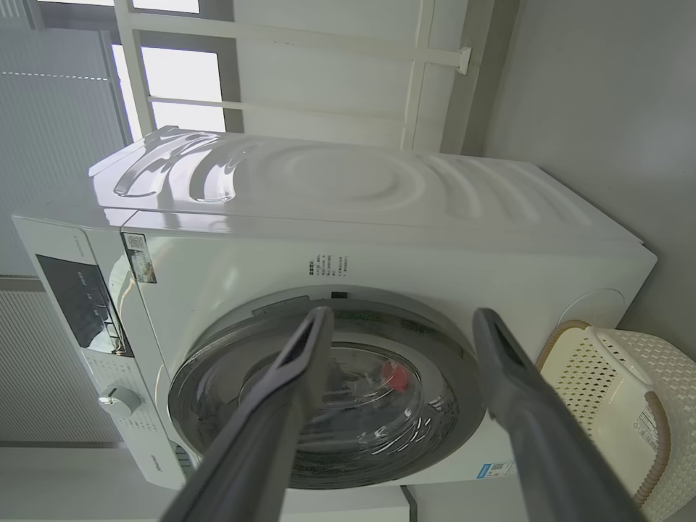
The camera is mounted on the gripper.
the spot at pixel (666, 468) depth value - 0.312 m
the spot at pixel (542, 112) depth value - 0.828 m
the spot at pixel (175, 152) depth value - 0.662 m
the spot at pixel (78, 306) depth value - 0.488 m
